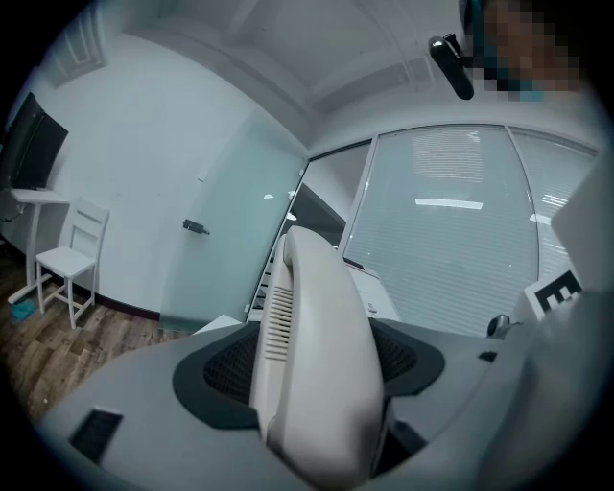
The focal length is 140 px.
The handset at (317, 365) — depth?
A) 5.0 cm
B) 10.1 cm
C) 2.5 cm
Answer: A)
Which is farther away in this picture, the point at (392, 258) or the point at (194, 225)?
A) the point at (194, 225)
B) the point at (392, 258)
Answer: A)
More than 65 cm between the camera and the point at (247, 257)?
A) Yes
B) No
Answer: A)
Is the point at (230, 154) or the point at (197, 151) the nearer one?
A) the point at (230, 154)
B) the point at (197, 151)
Answer: B)
